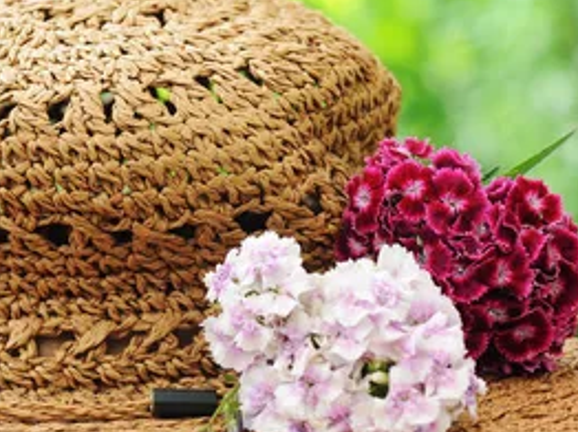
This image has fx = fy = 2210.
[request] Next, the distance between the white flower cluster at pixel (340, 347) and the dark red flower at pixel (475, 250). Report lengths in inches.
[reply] About 2.8 in.
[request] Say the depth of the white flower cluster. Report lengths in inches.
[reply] About 25.6 in.
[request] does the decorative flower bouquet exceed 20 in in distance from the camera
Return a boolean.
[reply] True
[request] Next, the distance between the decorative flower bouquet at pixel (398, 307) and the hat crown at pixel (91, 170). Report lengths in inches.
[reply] About 4.1 in.
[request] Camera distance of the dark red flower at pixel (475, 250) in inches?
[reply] About 27.3 in.
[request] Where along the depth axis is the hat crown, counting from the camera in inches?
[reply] About 26.9 in.
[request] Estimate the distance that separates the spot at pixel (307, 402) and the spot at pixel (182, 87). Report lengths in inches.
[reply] About 4.3 in.
